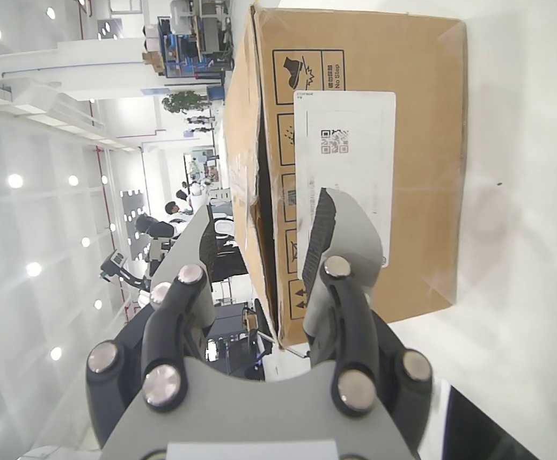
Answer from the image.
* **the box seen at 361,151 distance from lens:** 0.17 metres
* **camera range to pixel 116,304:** 6.75 metres
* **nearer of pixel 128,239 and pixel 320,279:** pixel 320,279
